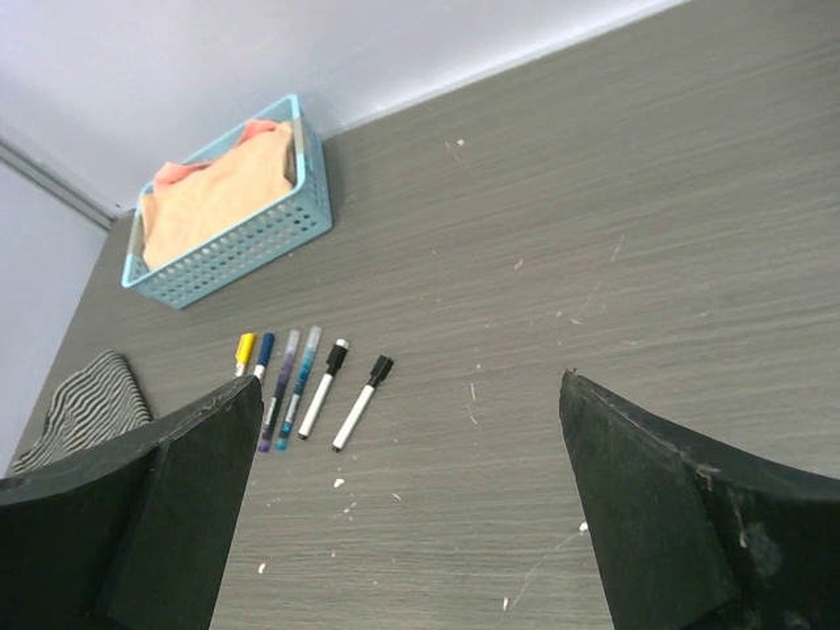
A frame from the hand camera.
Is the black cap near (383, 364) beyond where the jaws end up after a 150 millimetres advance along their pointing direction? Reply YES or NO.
YES
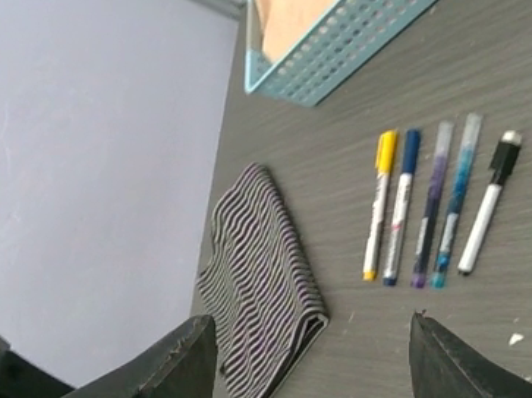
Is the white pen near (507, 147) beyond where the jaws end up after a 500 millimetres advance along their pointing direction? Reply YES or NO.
NO
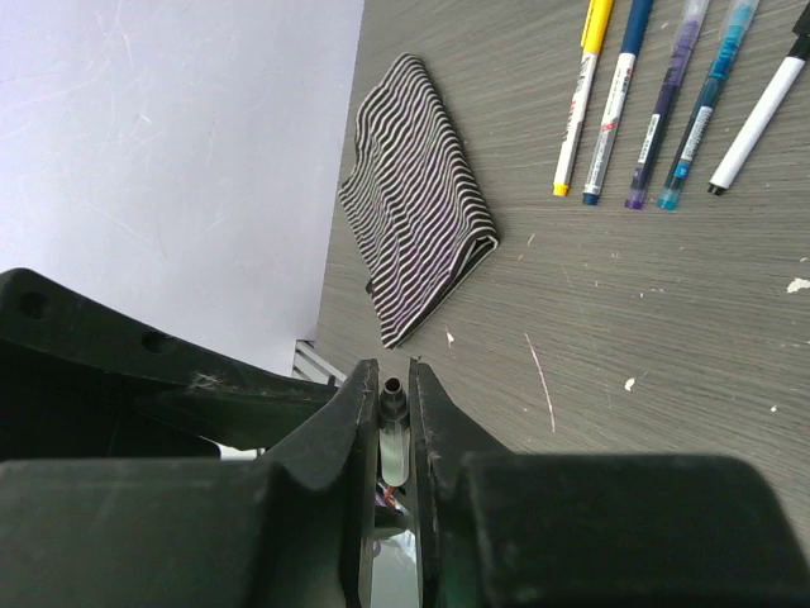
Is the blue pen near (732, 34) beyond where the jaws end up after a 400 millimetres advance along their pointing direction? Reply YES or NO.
NO
